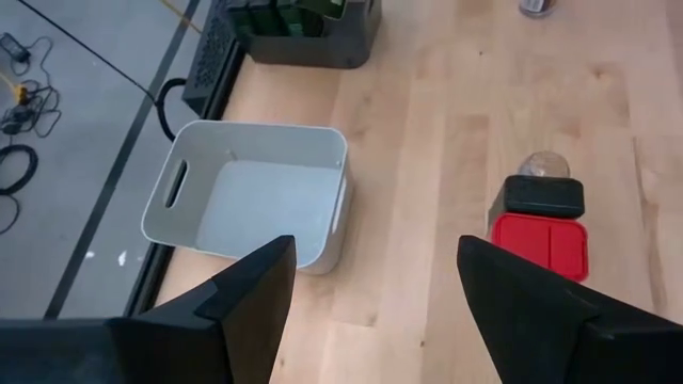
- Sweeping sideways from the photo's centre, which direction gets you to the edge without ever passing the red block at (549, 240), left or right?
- left
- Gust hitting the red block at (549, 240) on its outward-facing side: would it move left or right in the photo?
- left
